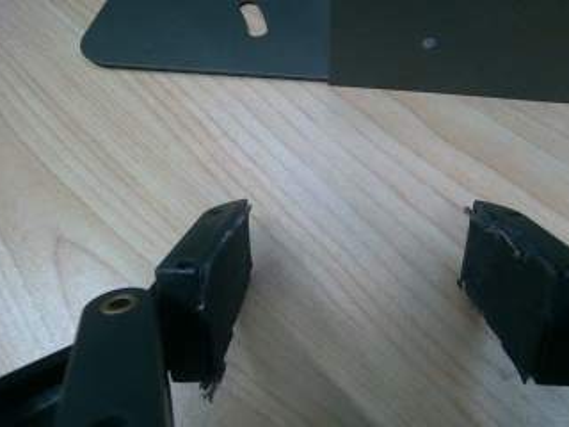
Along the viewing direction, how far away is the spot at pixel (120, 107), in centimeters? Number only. 14.5
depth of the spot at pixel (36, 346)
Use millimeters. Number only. 104
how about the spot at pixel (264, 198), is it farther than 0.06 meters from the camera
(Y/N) Y
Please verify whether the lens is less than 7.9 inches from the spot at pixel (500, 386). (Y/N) Y
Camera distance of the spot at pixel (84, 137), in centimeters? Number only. 13.9
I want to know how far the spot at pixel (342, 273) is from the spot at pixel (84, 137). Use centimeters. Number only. 10.0
